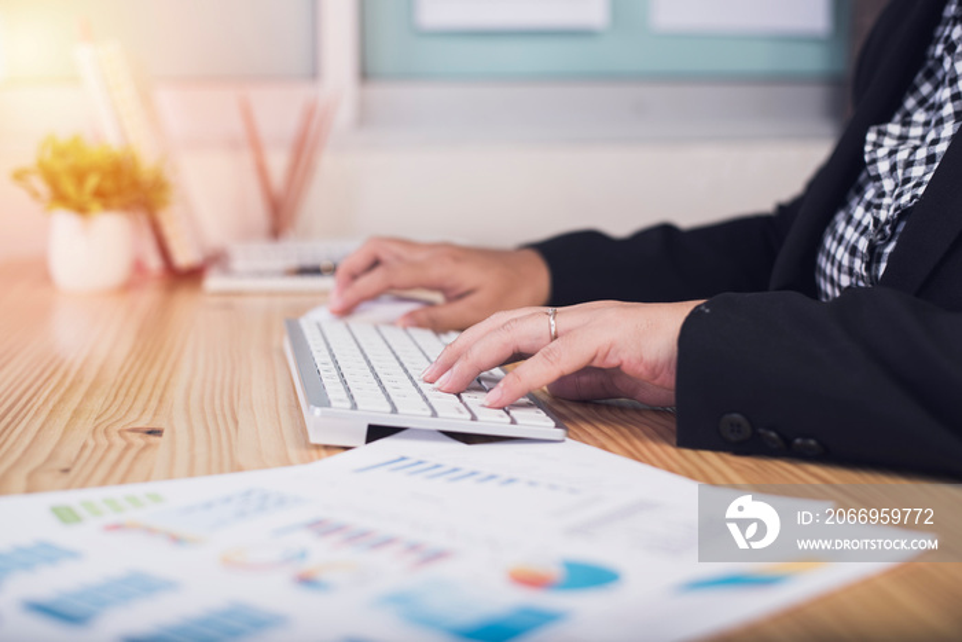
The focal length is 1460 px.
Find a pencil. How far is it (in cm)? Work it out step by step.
Position in the image: (260, 165)
Opposite edges: (242, 95), (278, 235)
Apparent size = sqrt((278 - 242)^2 + (235 - 95)^2) = 145 px
Physical size: about 13.0 cm
Distance from the camera = focal length * physical size / apparent size = 1460 * 13.0 / 145 = 130.9 cm
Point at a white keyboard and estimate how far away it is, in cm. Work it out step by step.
Position in the image: (392, 385)
Opposite edges: (287, 358), (565, 429)
Apparent size = sqrt((565 - 287)^2 + (429 - 358)^2) = 287 px
Physical size: about 14.6 cm
Distance from the camera = focal length * physical size / apparent size = 1460 * 14.6 / 287 = 74.3 cm
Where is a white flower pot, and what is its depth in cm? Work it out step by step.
Position in the image: (90, 250)
Opposite edges: (47, 253), (132, 248)
Apparent size = sqrt((132 - 47)^2 + (253 - 248)^2) = 85 px
Physical size: about 6.8 cm
Distance from the camera = focal length * physical size / apparent size = 1460 * 6.8 / 85 = 116.8 cm
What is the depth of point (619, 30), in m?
1.426
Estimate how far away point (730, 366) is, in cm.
71.2
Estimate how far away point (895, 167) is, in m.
0.900
